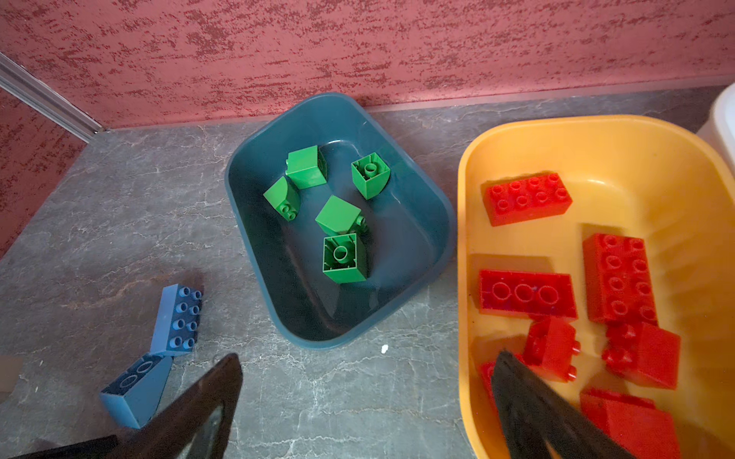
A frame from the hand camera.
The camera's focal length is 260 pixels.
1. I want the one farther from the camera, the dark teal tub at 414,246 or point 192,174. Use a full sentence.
Out of the dark teal tub at 414,246 and point 192,174, the one further from the camera is point 192,174.
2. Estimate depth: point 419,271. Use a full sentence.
Point 419,271 sits 24.7 centimetres from the camera.
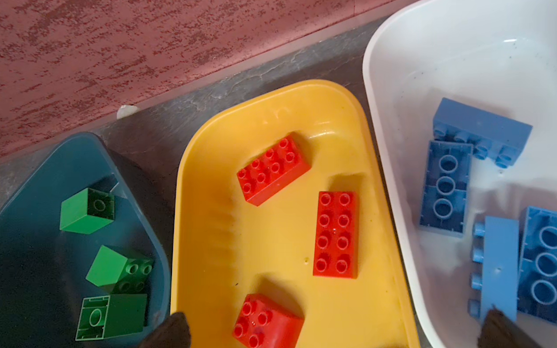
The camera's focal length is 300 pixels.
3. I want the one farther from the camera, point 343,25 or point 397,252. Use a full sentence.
Out of point 343,25 and point 397,252, the one further from the camera is point 343,25.
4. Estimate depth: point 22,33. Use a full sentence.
Point 22,33 sits 35.7 centimetres from the camera.
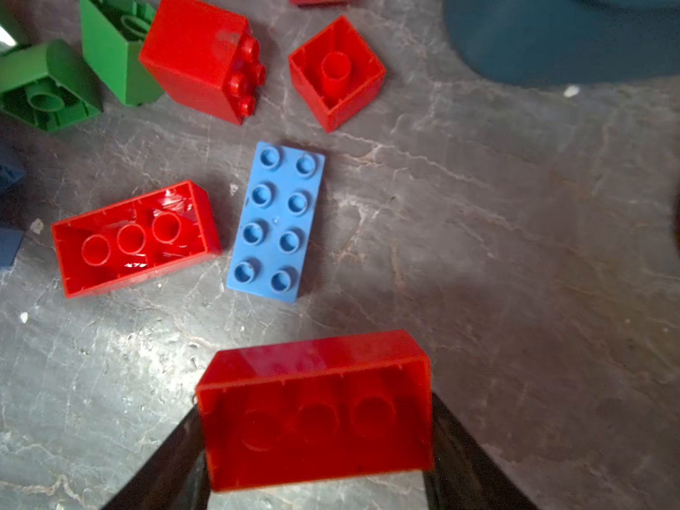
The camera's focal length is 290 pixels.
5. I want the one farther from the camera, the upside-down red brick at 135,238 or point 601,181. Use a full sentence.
Out of the upside-down red brick at 135,238 and point 601,181, the one further from the camera is point 601,181.
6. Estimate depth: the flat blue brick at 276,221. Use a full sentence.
The flat blue brick at 276,221 sits 12.5 centimetres from the camera.
